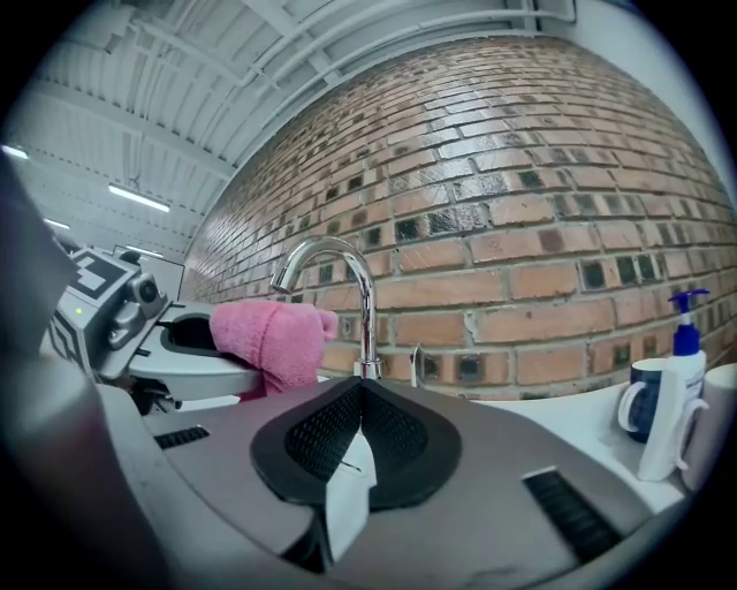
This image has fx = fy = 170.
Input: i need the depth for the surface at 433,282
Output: Approximately 10.8 inches.
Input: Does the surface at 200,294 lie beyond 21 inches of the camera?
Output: Yes.
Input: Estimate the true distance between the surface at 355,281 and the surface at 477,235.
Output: Approximately 9.5 inches.
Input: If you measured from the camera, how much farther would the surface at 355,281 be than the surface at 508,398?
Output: Approximately 6.7 inches.
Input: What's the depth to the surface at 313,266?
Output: Approximately 16.8 inches.
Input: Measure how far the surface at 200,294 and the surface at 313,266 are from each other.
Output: Approximately 55.3 inches.
